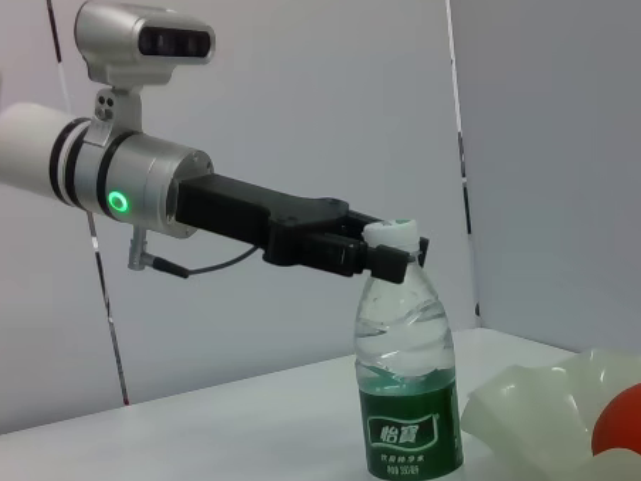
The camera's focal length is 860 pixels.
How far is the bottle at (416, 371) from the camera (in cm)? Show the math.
Physical size ≈ 5.8 cm
Opposite edges: (358, 376), (454, 368)
Apparent size = √((454 - 358)² + (376 - 368)²) = 96 px
Depth = focal length · physical size / apparent size = 860 · 5.8 / 96 = 52.0 cm
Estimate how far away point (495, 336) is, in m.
0.955
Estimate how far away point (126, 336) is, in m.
0.887
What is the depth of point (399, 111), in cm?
93.4
